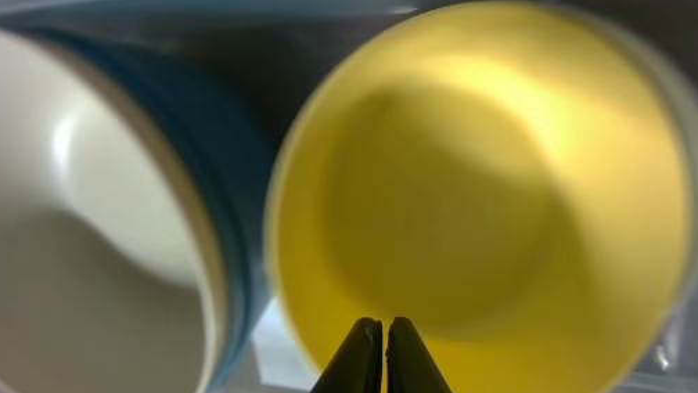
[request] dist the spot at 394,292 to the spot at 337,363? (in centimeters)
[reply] 9.4 cm or so.
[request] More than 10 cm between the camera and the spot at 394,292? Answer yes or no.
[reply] yes
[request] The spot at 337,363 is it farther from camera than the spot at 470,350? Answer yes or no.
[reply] no
